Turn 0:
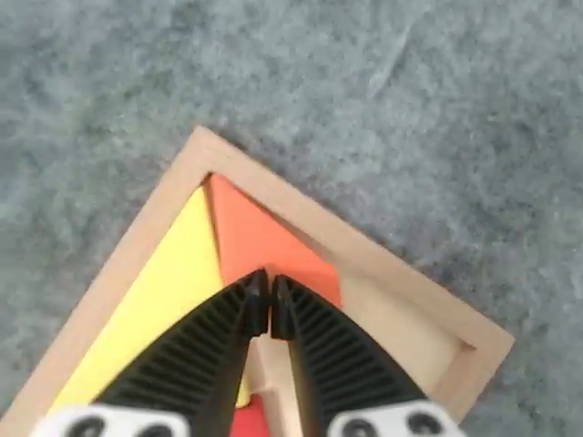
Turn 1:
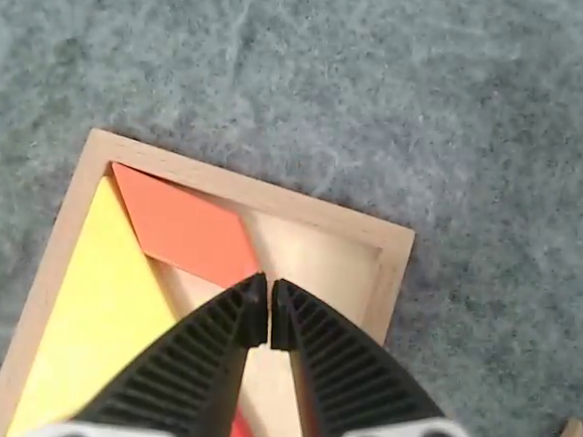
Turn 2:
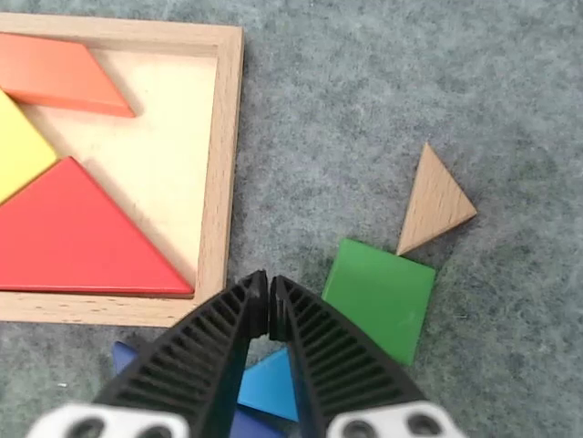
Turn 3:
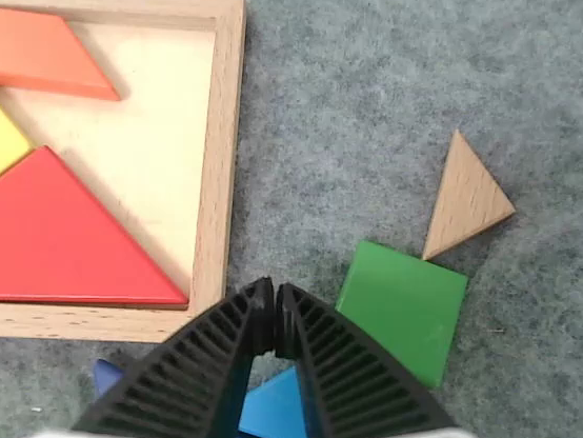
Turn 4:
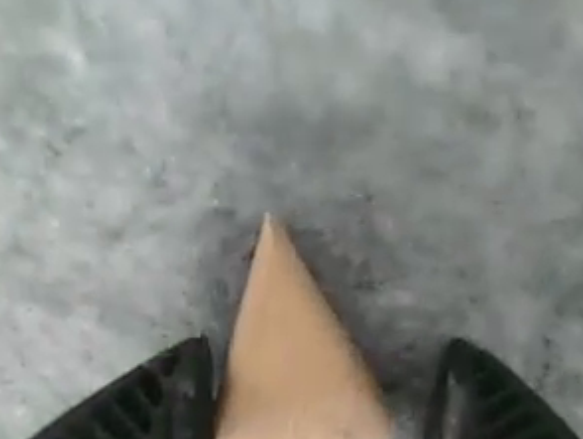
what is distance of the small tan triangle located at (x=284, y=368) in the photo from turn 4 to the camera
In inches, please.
4.8in
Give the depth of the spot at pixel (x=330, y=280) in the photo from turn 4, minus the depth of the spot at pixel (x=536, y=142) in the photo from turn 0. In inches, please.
-0.8in
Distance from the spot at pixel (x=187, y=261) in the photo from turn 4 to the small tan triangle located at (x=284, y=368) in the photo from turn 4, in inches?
0.8in
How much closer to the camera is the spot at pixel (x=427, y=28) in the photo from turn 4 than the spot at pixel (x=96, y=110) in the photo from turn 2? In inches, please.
2.3in
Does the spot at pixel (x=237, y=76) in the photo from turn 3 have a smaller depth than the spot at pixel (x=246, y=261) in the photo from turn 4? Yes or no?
No
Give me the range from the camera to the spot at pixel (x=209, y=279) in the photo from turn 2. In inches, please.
5.9in
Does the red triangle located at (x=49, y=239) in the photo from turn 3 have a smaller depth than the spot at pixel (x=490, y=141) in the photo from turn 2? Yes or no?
Yes
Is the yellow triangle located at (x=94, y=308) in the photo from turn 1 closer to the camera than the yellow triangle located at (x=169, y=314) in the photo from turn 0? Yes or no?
No
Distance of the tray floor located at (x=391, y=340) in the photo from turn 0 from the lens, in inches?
5.5in
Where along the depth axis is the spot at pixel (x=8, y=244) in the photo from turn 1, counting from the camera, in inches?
6.7in
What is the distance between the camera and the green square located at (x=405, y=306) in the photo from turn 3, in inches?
5.8in
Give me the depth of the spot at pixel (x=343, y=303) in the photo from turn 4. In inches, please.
4.9in
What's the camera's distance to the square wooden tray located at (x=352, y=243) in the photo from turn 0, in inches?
5.2in
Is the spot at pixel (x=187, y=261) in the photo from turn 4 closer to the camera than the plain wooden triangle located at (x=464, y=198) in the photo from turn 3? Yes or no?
Yes
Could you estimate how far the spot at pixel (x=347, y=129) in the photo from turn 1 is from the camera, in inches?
7.0in
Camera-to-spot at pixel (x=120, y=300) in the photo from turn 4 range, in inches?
4.8in
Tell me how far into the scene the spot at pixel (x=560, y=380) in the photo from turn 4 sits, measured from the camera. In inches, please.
5.1in
